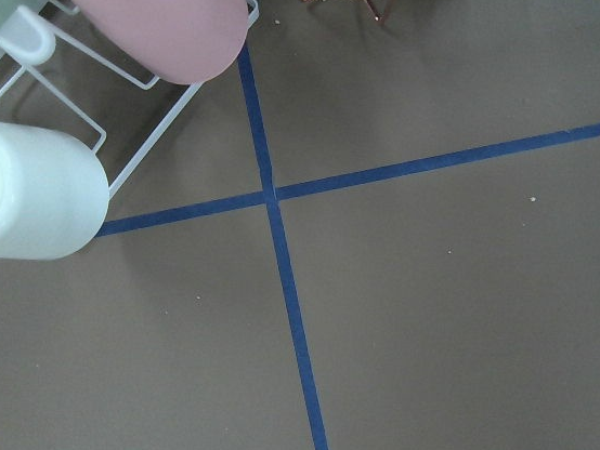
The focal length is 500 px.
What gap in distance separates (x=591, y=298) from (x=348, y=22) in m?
0.279

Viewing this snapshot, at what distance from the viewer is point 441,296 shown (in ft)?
1.231

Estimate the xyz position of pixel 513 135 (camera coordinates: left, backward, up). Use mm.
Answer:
(-163, -378, 68)

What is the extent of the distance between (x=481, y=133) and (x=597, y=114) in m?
0.092

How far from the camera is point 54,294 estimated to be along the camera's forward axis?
14.61 inches

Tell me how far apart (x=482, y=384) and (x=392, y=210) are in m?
0.147

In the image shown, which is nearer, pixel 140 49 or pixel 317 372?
pixel 140 49

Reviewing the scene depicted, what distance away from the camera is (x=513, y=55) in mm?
379

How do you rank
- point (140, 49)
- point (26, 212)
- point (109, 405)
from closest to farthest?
point (26, 212) < point (140, 49) < point (109, 405)

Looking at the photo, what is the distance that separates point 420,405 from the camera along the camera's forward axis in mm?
374

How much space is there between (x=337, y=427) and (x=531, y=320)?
16.6 centimetres

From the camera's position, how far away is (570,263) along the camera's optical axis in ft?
1.236

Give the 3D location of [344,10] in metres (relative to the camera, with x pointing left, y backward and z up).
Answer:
(-0.034, -0.377, 0.162)

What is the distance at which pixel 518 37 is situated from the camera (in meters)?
0.379

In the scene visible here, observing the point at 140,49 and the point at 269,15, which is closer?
the point at 140,49

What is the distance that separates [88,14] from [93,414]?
276 millimetres

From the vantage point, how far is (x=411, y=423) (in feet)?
1.226

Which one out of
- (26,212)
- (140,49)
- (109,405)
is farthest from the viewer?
(109,405)

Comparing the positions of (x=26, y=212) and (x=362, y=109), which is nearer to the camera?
(x=26, y=212)

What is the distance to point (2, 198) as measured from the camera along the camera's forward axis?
0.701 ft

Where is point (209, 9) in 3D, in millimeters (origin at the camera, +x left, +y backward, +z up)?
(47, -264, 113)

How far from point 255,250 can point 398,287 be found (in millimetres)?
110

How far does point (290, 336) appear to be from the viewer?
0.373 meters
